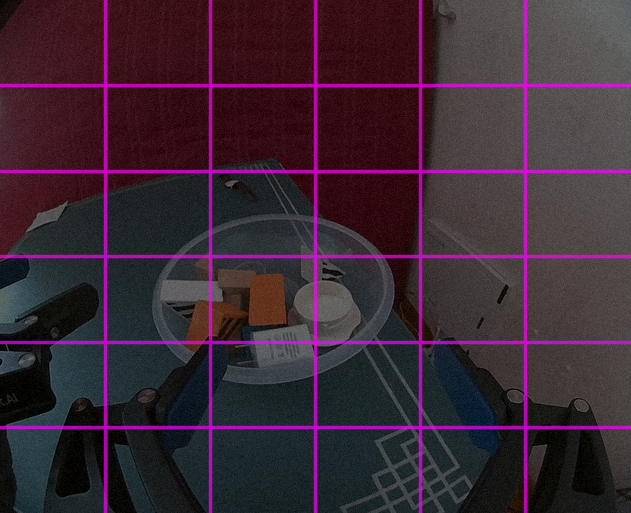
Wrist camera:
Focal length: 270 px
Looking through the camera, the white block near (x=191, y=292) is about 22.7 centimetres away.
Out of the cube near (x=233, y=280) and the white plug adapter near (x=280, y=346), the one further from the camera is the cube.
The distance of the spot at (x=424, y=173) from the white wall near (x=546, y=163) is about 48.4 centimetres.
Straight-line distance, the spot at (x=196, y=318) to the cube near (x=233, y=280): 6.5 centimetres.
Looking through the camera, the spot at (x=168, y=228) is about 38.7 centimetres away.
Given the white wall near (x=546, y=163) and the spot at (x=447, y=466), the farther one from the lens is the white wall near (x=546, y=163).
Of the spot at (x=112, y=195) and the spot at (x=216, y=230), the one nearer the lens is the spot at (x=216, y=230).
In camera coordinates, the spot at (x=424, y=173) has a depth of 87.4 centimetres.
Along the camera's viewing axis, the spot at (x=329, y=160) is 74.1 centimetres out.
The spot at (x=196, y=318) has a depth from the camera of 19.5 centimetres.
